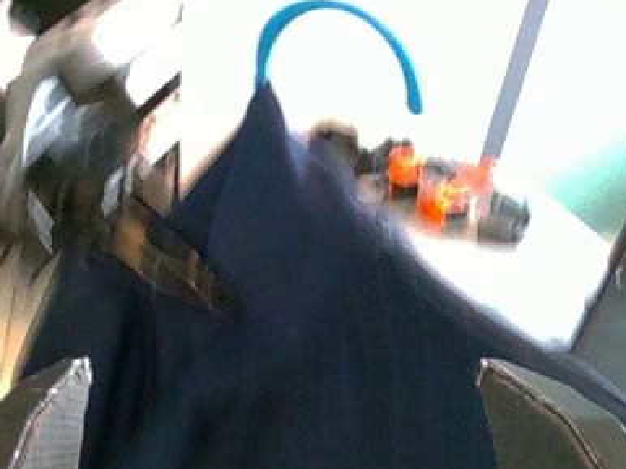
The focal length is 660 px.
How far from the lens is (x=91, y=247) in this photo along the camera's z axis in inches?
10.71

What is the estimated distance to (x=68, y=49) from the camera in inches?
9.06

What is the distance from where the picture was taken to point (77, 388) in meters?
0.10

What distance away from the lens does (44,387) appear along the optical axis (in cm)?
9.0
